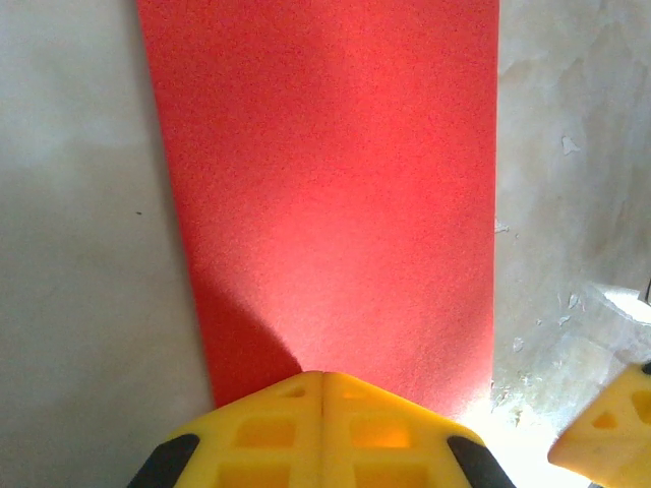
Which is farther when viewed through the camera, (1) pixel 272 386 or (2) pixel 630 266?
(2) pixel 630 266

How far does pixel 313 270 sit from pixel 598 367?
215 mm

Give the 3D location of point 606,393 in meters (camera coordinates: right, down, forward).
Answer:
(0.090, 0.046, 0.123)

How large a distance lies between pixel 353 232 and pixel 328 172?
0.051 ft

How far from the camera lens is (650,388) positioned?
118 mm

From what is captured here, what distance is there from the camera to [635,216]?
0.692ft

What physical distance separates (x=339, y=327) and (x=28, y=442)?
0.200ft

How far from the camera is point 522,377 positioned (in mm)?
163

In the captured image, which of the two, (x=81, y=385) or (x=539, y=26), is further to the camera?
(x=539, y=26)

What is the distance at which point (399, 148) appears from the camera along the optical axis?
0.10 m

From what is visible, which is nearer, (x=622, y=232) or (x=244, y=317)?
(x=244, y=317)

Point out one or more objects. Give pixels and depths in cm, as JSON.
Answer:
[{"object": "sheet", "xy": [326, 183], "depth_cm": 8.6}]

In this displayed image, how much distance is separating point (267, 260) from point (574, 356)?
0.18 meters

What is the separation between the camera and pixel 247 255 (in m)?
0.08

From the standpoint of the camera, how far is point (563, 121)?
5.68 inches

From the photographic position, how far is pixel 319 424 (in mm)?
68

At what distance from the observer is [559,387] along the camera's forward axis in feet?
0.63

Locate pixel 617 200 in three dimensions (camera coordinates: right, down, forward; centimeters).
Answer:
(14.5, -2.3, 19.2)
